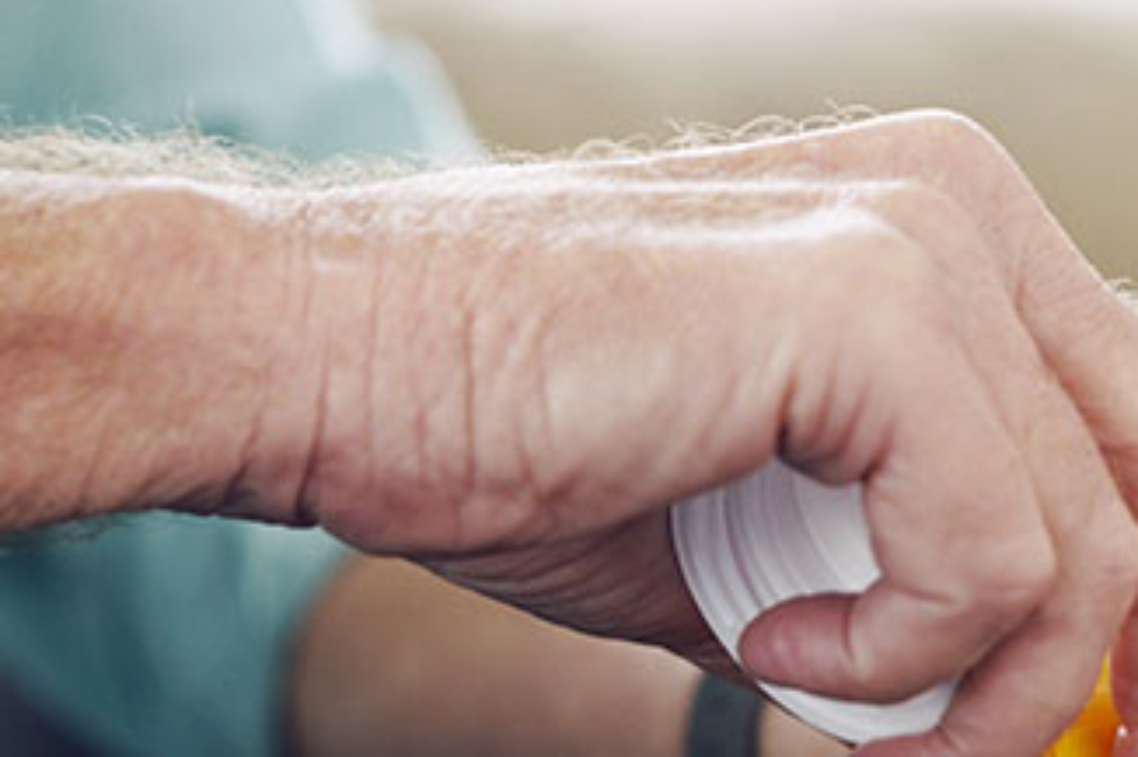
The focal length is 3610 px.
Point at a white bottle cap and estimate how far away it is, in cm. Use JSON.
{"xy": [780, 566], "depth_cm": 43.8}
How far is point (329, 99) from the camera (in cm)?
65.0
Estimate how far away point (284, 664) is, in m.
0.637
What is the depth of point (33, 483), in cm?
42.3
